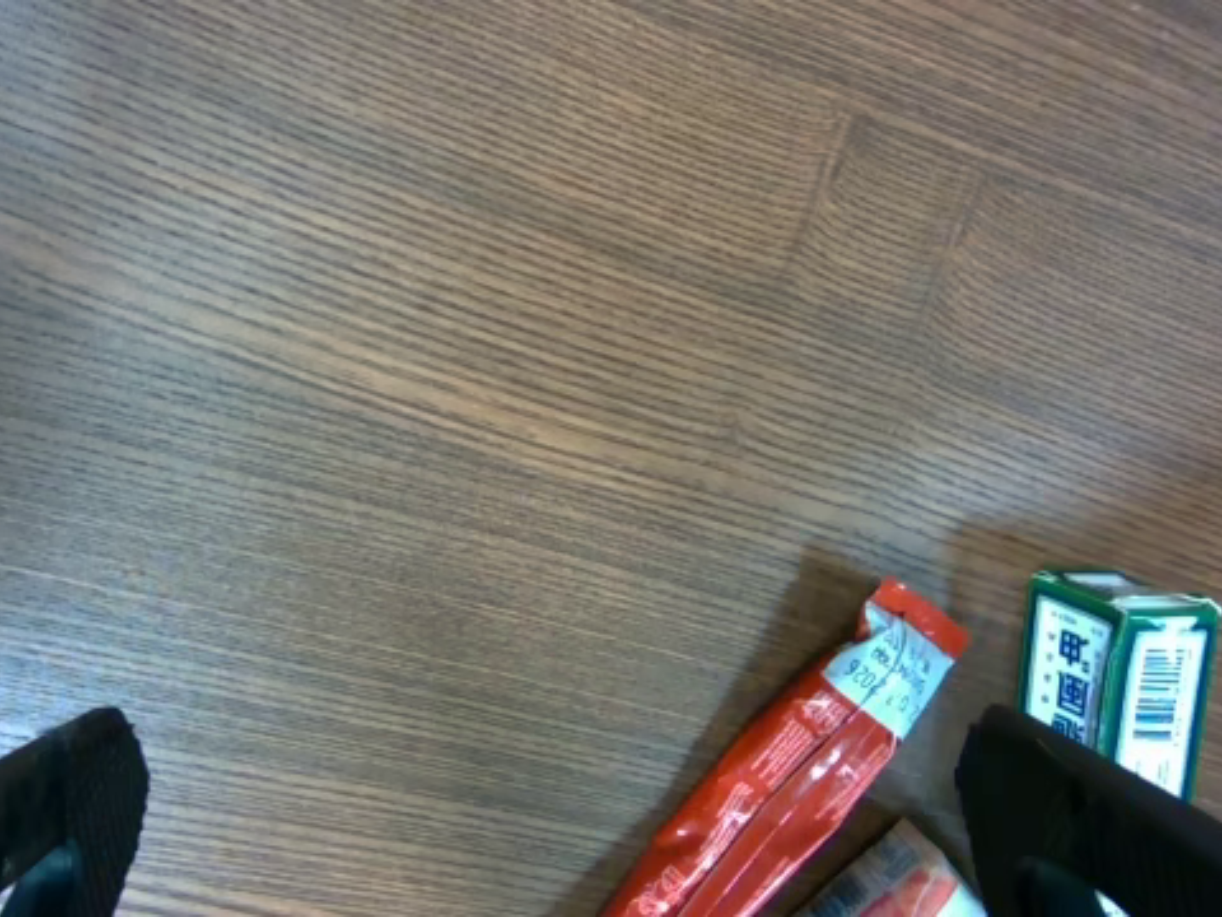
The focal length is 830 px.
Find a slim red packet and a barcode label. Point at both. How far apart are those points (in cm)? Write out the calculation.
Slim red packet: at (762, 813), depth ~ 19.8 cm
Barcode label: at (1169, 650), depth ~ 18.6 cm
Gap in the image plane ~ 9.9 cm
Depth gap = 19.8 - 18.6 = 1.2 cm
Distance = sqrt(gap in the image plane**2 + depth gap**2) = sqrt(9.9**2 + 1.2**2) = 10.0 cm
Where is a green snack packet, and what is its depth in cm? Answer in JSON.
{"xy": [1118, 635], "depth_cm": 18.6}
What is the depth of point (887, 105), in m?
0.193
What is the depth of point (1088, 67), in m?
0.200
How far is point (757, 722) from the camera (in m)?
0.203
